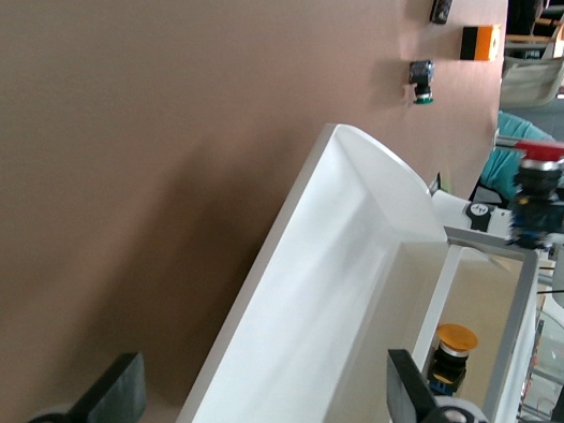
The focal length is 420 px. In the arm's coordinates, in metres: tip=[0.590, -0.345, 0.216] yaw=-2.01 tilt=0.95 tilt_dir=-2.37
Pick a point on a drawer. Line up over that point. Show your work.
Drawer: pixel (344, 295)
Where the gripper would land: (25, 226)
Gap right in the picture ≈ 0.190 m
Gap up in the picture ≈ -0.103 m
Picture right, in the arm's axes = (cos(yaw), sin(yaw)) = (cos(-2.01), sin(-2.01)) = (-0.425, -0.905)
Picture up, in the arm's axes = (-sin(yaw), cos(yaw)) = (0.905, -0.425)
Move = gap right × picture right + gap up × picture up = 0.190 × (-0.425, -0.905) + (-0.103) × (0.905, -0.425) = (-0.174, -0.128) m
Goal = tip + move = (0.590, -0.345) + (-0.174, -0.128) = (0.416, -0.473) m
Distance to move = √((-0.174)² + (-0.128)²) = 0.216 m
Lined up before the move (within 0.02 m)? 0.216 ≥ 0.02, so no
